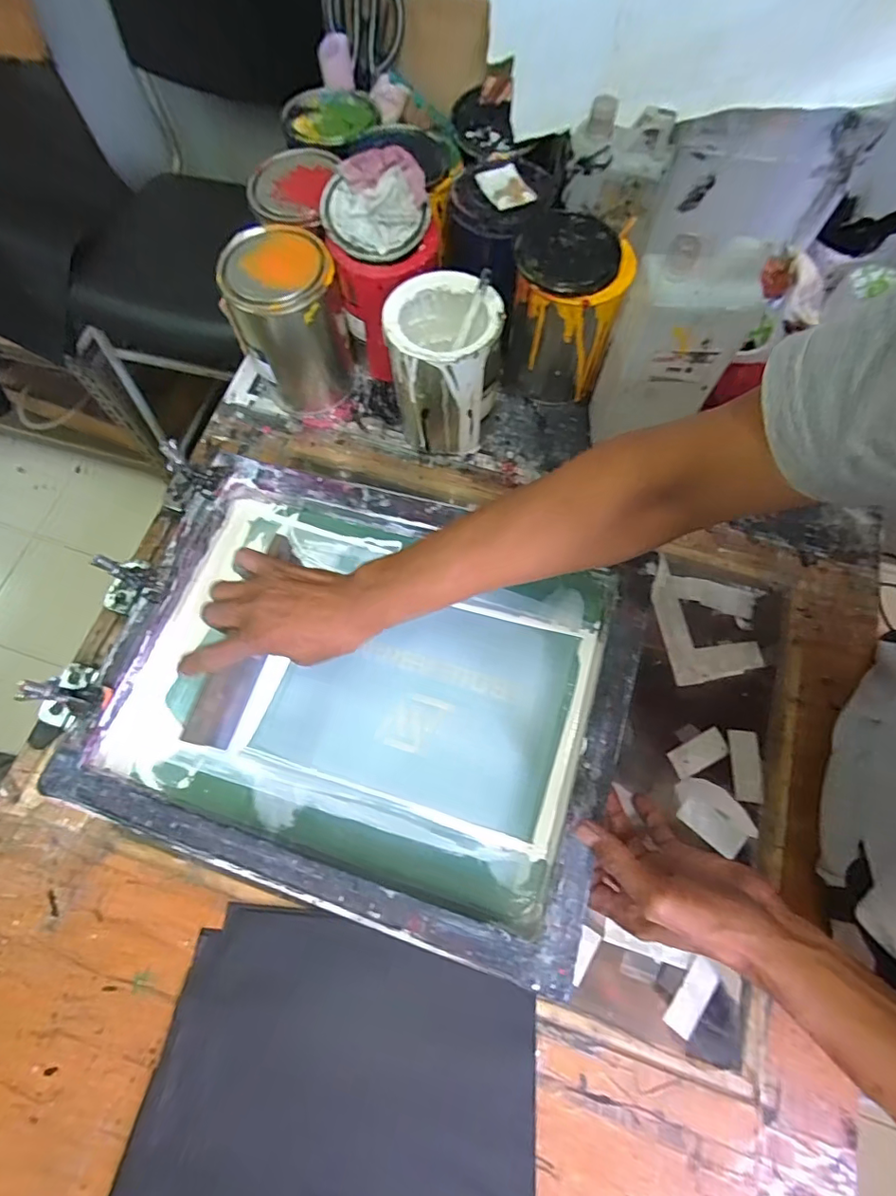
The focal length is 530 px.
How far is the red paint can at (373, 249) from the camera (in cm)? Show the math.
Endpoints: (337, 168), (391, 381)
Real size: about 23.5 cm
Apparent size = sqrt((391 - 337)^2 + (381 - 168)^2) = 220 px
Depth = focal length * real size / apparent size = 530 * 23.5 / 220 = 56.6 cm
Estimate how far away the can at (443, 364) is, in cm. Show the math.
Endpoints: (449, 270), (431, 455)
Real size: about 19.7 cm
Apparent size = sqrt((449 - 431)^2 + (455 - 270)^2) = 186 px
Depth = focal length * real size / apparent size = 530 * 19.7 / 186 = 56.1 cm
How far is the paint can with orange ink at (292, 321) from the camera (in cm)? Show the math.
Endpoints: (266, 225), (302, 416)
Real size: about 21.5 cm
Apparent size = sqrt((302 - 266)^2 + (416 - 225)^2) = 194 px
Depth = focal length * real size / apparent size = 530 * 21.5 / 194 = 58.7 cm
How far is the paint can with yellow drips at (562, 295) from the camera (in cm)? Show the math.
Endpoints: (592, 215), (523, 396)
Real size: about 21.3 cm
Apparent size = sqrt((592 - 523)^2 + (396 - 215)^2) = 194 px
Depth = focal length * real size / apparent size = 530 * 21.3 / 194 = 58.2 cm
